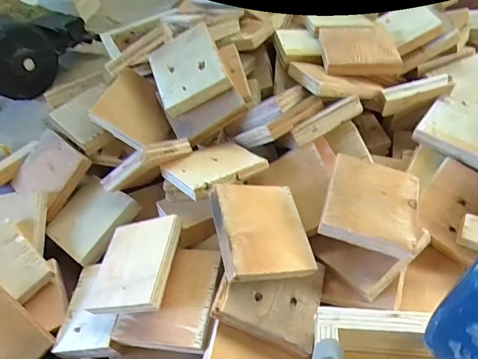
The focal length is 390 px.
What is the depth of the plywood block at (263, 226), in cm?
37.0
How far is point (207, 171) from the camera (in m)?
0.424
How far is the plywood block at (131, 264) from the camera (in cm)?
37.8
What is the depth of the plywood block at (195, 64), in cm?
48.2
